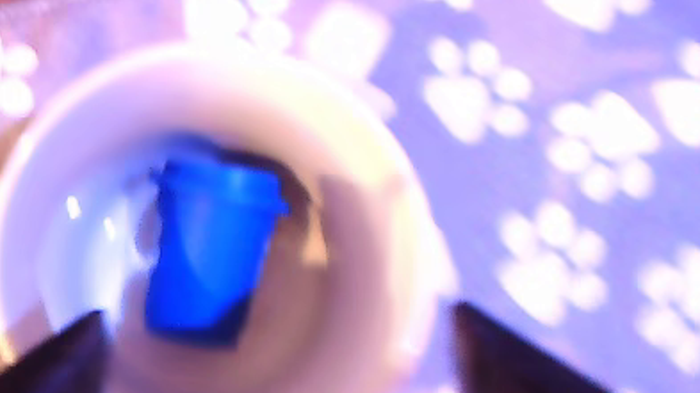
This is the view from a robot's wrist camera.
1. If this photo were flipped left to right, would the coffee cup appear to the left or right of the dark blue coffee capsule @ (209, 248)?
left
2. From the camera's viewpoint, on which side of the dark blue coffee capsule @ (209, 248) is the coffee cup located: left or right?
right
